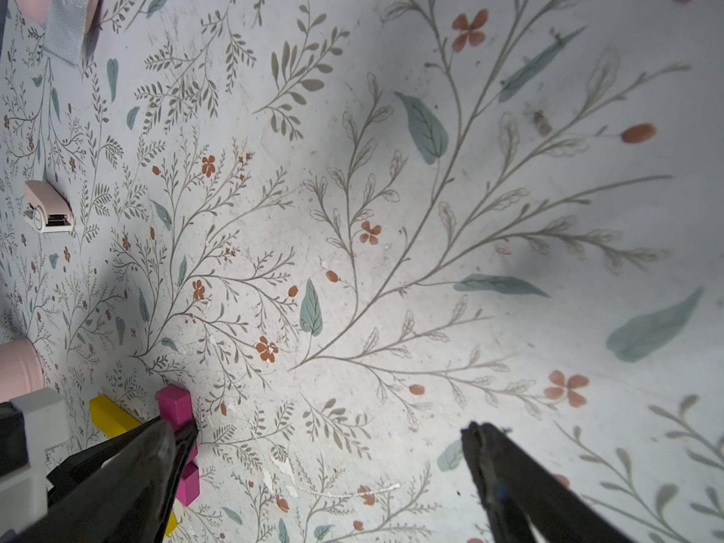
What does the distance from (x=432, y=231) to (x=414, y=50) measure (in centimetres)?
7.5

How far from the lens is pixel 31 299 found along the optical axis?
398 millimetres

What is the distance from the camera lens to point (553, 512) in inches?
2.72

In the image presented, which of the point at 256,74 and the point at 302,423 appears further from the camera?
the point at 302,423

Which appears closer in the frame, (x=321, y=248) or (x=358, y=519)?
(x=321, y=248)

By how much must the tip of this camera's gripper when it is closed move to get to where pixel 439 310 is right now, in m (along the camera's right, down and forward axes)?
(0.046, -0.032, 0.056)

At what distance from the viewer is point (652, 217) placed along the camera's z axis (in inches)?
4.57

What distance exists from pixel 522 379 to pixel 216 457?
0.827 ft

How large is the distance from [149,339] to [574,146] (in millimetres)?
335

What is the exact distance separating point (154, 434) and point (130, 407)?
1.048 feet

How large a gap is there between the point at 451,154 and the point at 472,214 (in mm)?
26

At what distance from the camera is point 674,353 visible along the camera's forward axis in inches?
4.74

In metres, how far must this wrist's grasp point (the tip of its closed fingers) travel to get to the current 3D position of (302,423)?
0.122

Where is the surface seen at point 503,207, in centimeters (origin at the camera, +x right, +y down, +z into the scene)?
(5.7, -2.5, 13.3)

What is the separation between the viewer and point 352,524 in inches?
7.88

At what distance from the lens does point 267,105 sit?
172mm

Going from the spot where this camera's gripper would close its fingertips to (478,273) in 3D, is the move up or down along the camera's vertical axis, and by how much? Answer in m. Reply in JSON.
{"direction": "up", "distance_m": 0.048}

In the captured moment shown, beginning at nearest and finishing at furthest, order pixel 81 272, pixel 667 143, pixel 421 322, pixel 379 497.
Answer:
pixel 667 143
pixel 421 322
pixel 379 497
pixel 81 272

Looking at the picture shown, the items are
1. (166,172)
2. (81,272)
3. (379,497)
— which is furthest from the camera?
(81,272)

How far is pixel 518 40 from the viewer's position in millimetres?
121

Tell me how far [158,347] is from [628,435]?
323 mm

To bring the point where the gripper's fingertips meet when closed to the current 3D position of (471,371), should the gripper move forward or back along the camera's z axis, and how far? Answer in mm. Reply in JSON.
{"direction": "forward", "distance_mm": 55}

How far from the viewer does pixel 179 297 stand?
23.9cm

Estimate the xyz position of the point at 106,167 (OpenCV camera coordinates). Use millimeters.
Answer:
(-237, -89, 254)

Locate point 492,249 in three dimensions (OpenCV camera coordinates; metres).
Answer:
(0.055, -0.009, 0.138)

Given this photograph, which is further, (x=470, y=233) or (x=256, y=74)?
(x=256, y=74)

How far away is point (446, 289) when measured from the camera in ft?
0.488
